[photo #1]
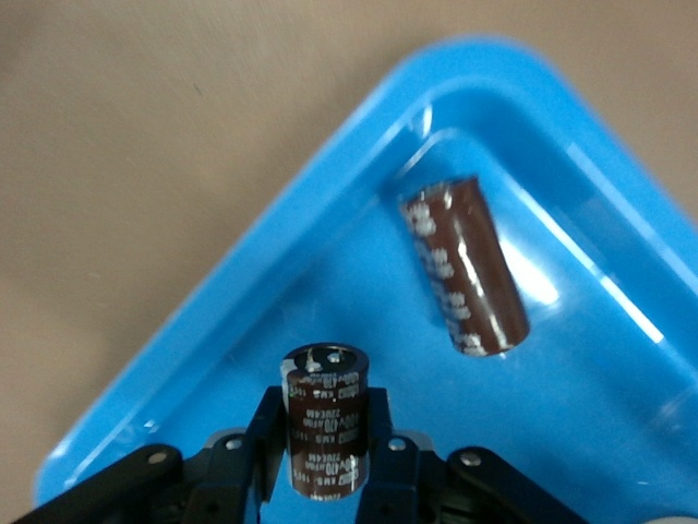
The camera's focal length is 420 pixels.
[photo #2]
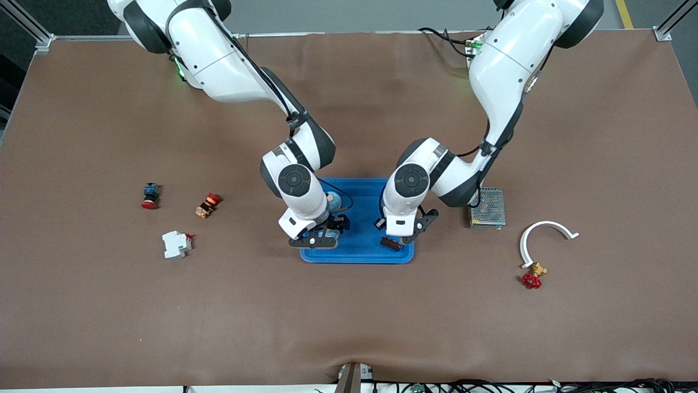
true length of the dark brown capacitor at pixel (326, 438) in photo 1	5.2 centimeters.
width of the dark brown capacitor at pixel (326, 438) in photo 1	2.7 centimeters.
